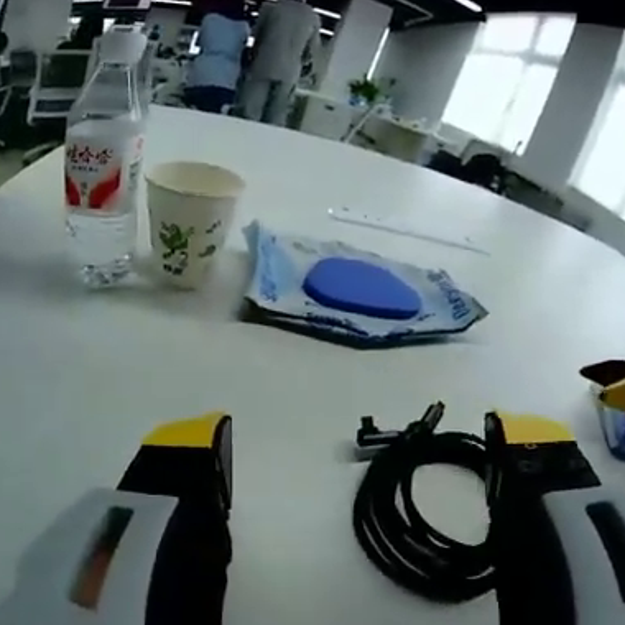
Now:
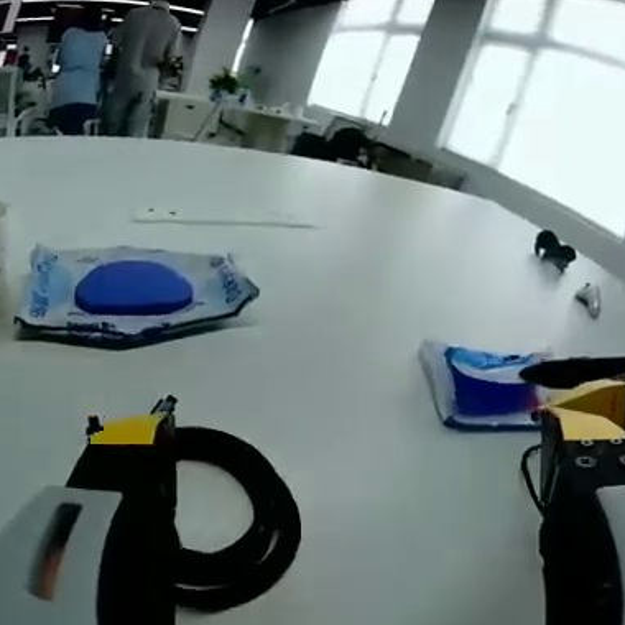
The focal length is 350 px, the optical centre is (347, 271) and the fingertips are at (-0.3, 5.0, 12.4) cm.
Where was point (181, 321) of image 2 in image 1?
[421, 330]
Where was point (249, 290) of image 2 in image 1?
[476, 310]
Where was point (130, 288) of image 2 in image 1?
[362, 288]
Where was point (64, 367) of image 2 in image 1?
[302, 360]
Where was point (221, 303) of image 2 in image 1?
[449, 317]
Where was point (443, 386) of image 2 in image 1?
[613, 420]
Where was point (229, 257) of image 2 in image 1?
[444, 273]
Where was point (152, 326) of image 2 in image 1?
[396, 330]
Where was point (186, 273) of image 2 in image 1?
[409, 282]
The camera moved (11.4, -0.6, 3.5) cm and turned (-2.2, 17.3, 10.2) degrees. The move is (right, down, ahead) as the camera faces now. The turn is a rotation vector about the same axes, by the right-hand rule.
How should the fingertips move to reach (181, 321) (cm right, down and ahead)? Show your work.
Match in image 1: (421, 330)
Lens distortion: too large to triangulate
Depth ≈ 25.7 cm
Right of the camera ≈ -13.3 cm
Down from the camera ≈ 4.0 cm
From the fingertips = (right, down, depth) − fingertips = (-13.3, 4.0, 25.7) − (-0.3, 5.0, 12.4) = (-13.0, -1.0, 13.3) cm
Would closing now pinch that exact spot? no
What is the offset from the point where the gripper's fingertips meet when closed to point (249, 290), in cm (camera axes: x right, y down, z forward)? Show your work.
Match in image 1: (476, 310)
Lens distortion: too large to triangulate
Depth ≈ 30.0 cm
Right of the camera ≈ -8.7 cm
Down from the camera ≈ 1.7 cm
From the fingertips = (right, down, depth) − fingertips = (-8.7, 1.7, 30.0) − (-0.3, 5.0, 12.4) = (-8.4, -3.3, 17.6) cm
Would closing now pinch that exact spot? no
